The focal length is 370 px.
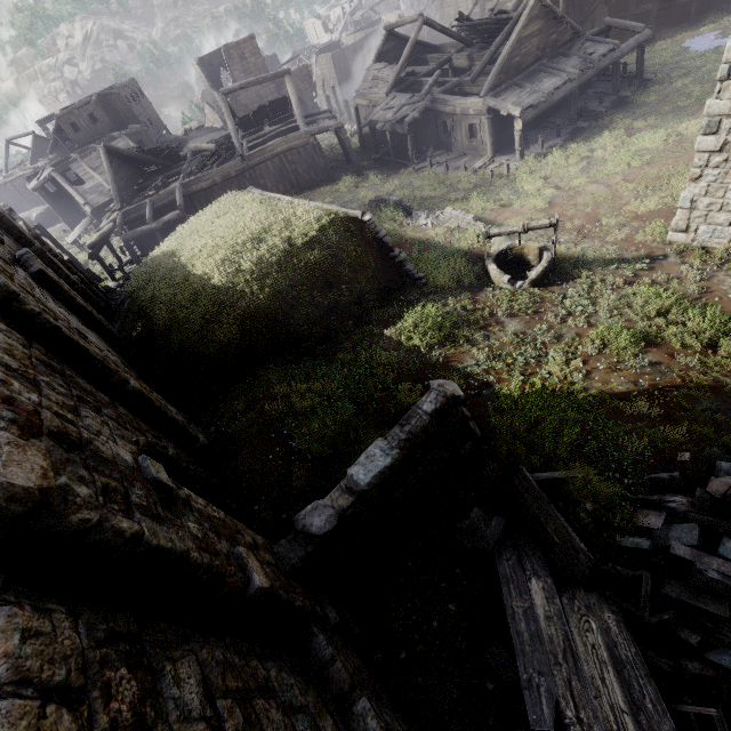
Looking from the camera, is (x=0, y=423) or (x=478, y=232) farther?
(x=478, y=232)

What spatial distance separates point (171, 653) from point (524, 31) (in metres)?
28.7

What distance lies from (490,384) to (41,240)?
65.0ft

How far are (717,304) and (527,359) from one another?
214 inches

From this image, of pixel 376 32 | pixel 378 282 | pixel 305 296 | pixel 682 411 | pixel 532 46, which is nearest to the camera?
pixel 682 411

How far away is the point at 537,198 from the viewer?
56.1ft

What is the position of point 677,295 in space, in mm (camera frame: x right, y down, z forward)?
(7979, -1794, 9336)

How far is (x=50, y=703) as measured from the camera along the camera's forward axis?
4.91 ft

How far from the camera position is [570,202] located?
1630cm

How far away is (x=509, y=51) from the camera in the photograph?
792 inches

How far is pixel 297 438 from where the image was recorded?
27.1ft

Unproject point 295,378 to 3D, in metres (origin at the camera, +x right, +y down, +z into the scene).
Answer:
(-1.87, 0.35, 9.75)

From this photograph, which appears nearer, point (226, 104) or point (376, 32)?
point (226, 104)

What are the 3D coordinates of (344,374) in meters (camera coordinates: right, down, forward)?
(-0.57, 0.23, 9.90)

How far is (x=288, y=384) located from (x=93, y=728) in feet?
27.0

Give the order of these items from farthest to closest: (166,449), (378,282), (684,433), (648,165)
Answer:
(648,165)
(378,282)
(684,433)
(166,449)

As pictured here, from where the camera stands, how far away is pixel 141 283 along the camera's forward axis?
42.2 feet

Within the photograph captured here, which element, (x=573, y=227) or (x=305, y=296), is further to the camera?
(x=573, y=227)

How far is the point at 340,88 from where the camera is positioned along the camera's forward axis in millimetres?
54906

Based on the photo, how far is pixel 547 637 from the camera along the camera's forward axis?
15.2ft

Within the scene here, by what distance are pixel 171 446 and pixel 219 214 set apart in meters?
10.5

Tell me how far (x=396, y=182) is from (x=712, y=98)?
1640 cm

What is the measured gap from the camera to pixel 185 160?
31.0 m
